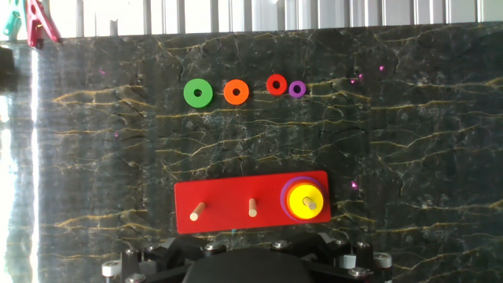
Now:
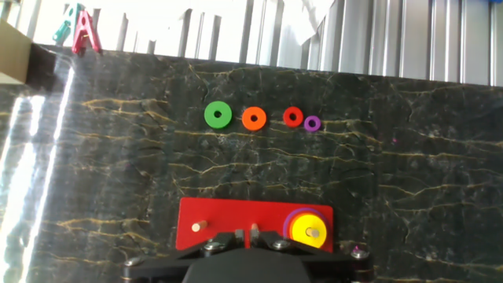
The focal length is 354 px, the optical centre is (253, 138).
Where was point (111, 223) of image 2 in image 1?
[109, 217]
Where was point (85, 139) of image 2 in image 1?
[64, 137]
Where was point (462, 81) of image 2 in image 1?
[448, 20]
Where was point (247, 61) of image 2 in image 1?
[220, 29]
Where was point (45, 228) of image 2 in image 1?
[45, 231]
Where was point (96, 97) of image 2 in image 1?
[66, 92]
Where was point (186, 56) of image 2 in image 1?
[153, 32]
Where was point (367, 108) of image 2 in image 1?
[352, 64]
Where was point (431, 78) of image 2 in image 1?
[416, 21]
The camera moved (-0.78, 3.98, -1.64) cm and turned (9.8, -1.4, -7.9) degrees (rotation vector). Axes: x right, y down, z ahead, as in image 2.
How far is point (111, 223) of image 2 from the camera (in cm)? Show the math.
Same point in image 1: (109, 217)
Lens distortion: small
Without the rotation = (109, 217) rotated by (-9.8, 1.4, 7.9) degrees = (98, 261)
Parallax in y = 261 - 223 = 38 px
Pixels from centre = 261 - 138 = 123 px
Depth = (focal length * move down - pixels from centre * move ahead) / parallax = (354 * 3.98 - 123 * (-1.64)) / 38 = (1408.92 - (-201.72)) / 38 = 1610.64 / 38 = 42.4 cm
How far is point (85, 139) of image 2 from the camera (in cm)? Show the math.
Same point in image 1: (64, 137)
Lens distortion: small
Without the rotation = (64, 137) rotated by (-9.8, 1.4, 7.9) degrees = (71, 172)
Parallax in y = 172 - 139 = 33 px
Pixels from centre = 172 - 138 = 34 px
Depth = (focal length * move down - pixels from centre * move ahead) / parallax = (354 * 3.98 - 34 * (-1.64)) / 33 = (1408.92 - (-55.76)) / 33 = 1464.68 / 33 = 44.4 cm
